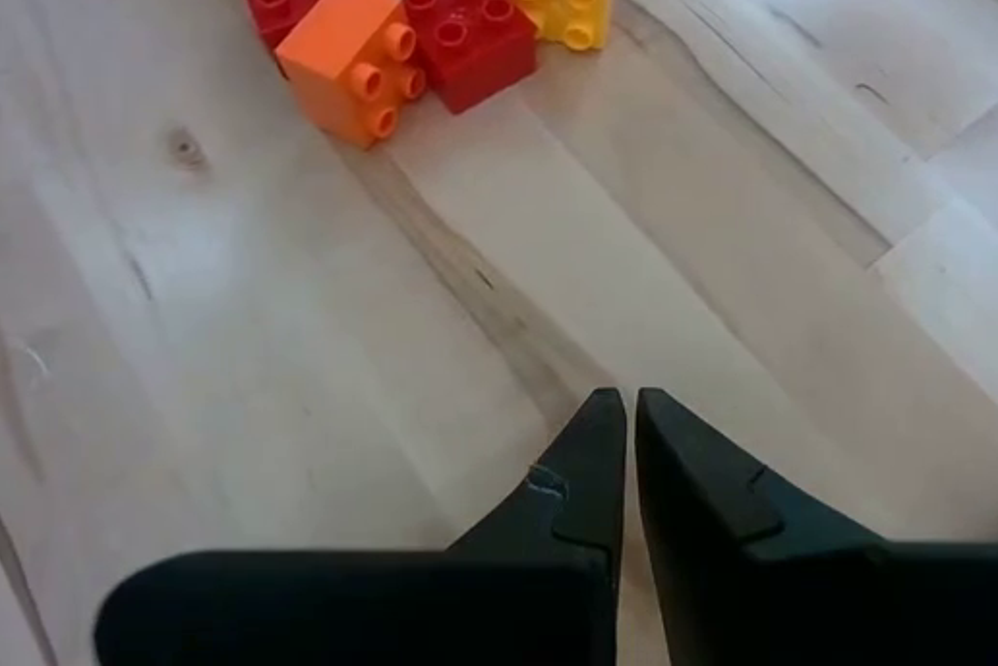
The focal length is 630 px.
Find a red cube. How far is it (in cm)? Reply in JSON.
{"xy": [465, 18], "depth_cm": 18.3}
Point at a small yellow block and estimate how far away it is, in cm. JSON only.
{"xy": [573, 24], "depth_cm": 19.4}
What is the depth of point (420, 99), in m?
0.20
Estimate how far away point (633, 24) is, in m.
0.21
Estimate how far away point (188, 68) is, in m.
0.20
